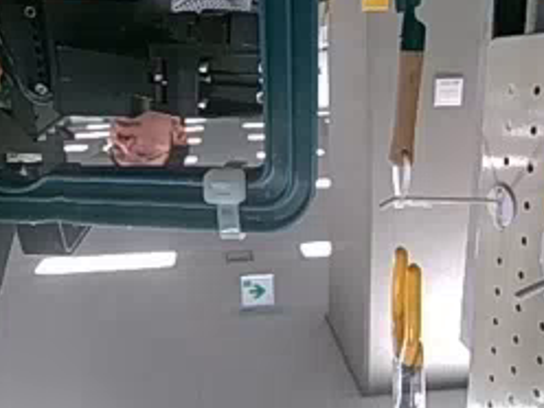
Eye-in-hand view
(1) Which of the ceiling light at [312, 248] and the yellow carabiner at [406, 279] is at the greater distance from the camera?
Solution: The ceiling light.
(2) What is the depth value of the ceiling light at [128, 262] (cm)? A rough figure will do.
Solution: 374 cm.
